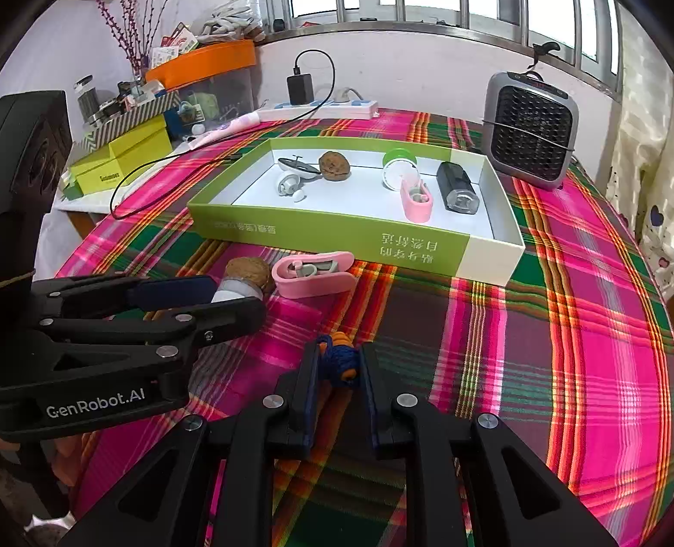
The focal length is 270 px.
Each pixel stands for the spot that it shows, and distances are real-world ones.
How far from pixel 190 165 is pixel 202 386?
0.36 meters

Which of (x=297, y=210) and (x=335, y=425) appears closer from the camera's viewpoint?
(x=335, y=425)

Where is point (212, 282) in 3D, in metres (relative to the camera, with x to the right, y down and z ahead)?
(-0.081, 0.005, 0.160)

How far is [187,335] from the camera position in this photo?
85mm

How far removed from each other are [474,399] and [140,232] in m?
0.34

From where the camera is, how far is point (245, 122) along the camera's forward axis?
43.3cm

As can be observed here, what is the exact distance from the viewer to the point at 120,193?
0.34m

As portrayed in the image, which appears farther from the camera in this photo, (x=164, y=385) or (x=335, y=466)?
(x=335, y=466)

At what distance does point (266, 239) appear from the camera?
18.6 cm

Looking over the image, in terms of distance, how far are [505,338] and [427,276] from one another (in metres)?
0.06

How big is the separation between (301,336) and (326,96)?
2.079 ft

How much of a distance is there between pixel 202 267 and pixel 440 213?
19.7cm

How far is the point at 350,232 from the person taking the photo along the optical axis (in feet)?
0.52

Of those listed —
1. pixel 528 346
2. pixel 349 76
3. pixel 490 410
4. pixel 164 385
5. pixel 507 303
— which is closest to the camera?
pixel 164 385

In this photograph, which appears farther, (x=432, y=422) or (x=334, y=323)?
(x=334, y=323)

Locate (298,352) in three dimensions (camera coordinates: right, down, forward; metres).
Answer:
(-0.021, 0.042, 0.135)

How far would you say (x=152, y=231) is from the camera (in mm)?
235

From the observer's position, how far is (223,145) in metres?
0.39

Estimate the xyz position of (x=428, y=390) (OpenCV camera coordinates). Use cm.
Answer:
(4.5, 5.7, 11.5)

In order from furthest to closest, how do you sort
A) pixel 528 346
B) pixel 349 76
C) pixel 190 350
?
1. pixel 349 76
2. pixel 528 346
3. pixel 190 350

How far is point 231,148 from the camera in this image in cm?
37.3

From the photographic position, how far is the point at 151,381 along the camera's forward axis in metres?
0.06
